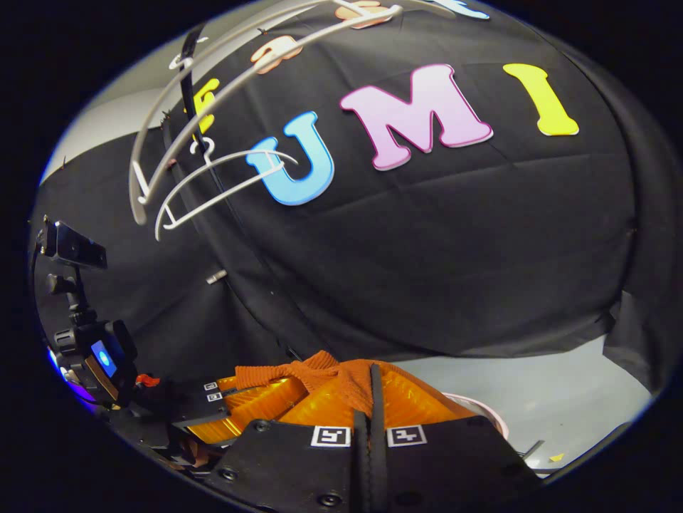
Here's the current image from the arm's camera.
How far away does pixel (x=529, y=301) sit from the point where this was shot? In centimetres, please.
56.7
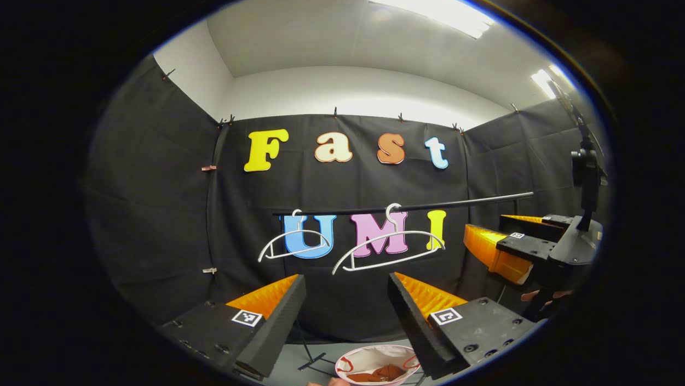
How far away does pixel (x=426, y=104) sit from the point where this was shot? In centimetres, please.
166.9
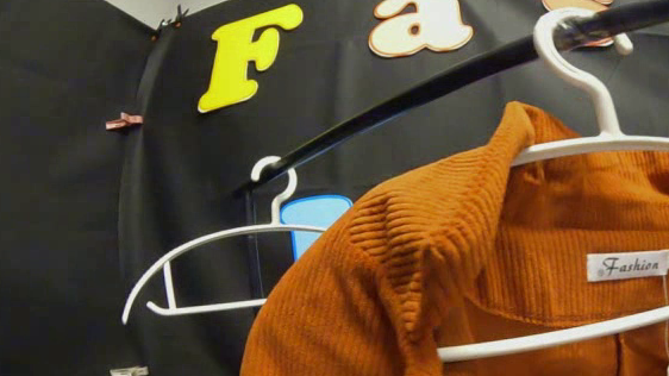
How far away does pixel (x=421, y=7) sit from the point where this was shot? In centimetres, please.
85.2
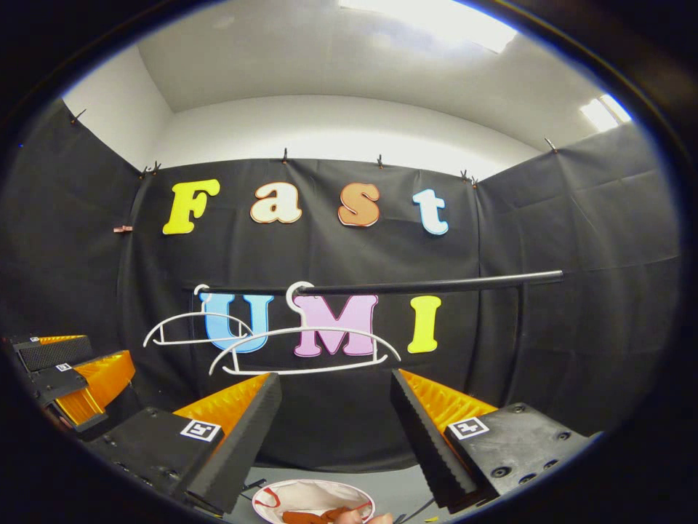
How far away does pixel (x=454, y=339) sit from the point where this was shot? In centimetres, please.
101.9
